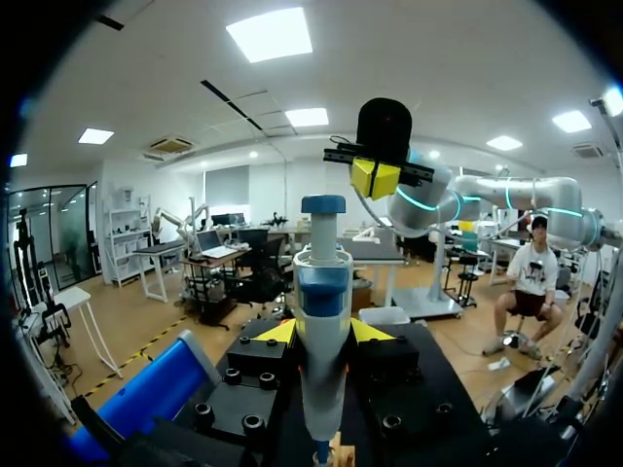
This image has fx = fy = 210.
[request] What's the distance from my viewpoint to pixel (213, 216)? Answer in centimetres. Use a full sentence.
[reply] Pixel (213, 216) sits 536.3 cm from the camera.
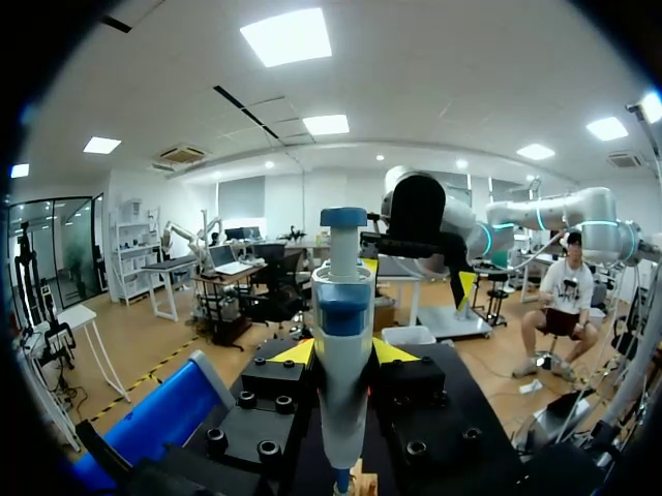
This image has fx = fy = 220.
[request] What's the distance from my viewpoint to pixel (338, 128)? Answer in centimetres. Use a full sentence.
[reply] Pixel (338, 128) sits 278.7 cm from the camera.
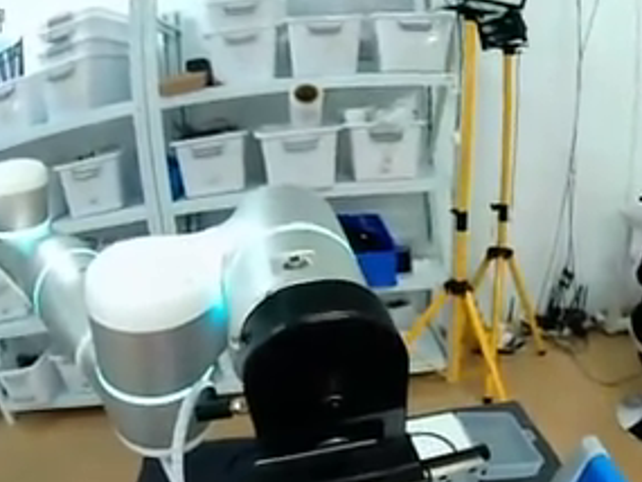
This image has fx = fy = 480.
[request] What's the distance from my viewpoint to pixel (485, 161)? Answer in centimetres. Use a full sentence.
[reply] Pixel (485, 161) sits 228.8 cm from the camera.
